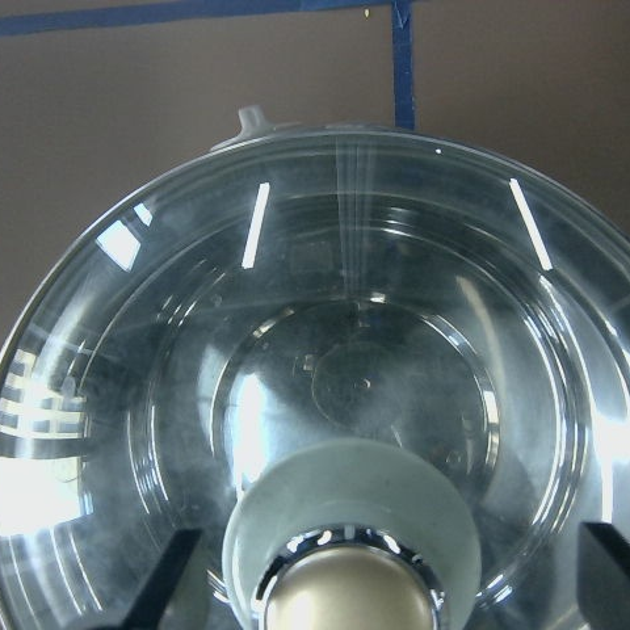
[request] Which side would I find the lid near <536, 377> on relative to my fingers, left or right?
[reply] right
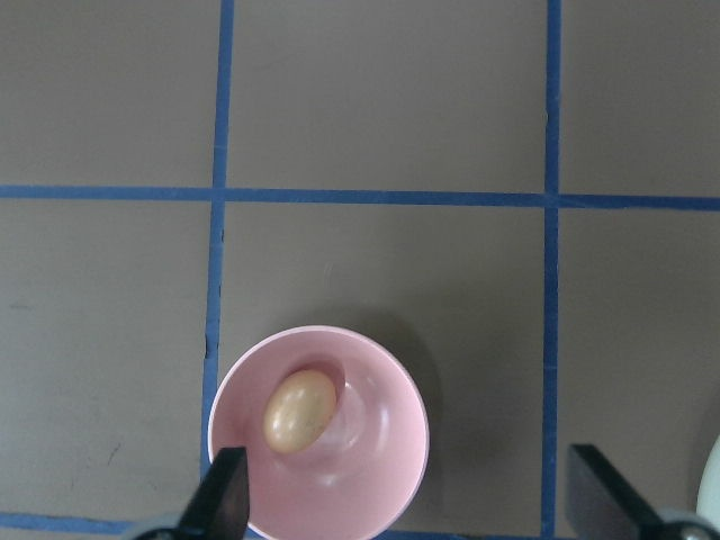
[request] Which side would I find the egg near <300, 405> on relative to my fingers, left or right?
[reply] left
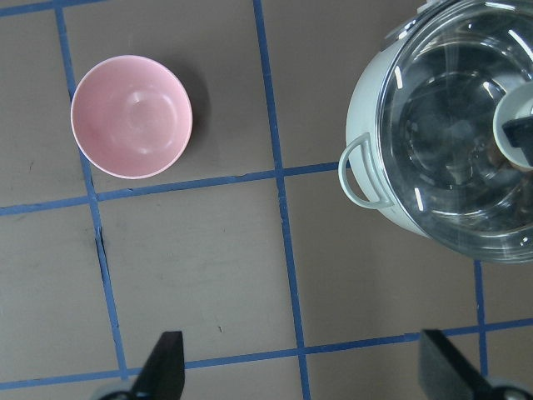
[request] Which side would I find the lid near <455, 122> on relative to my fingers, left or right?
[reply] right
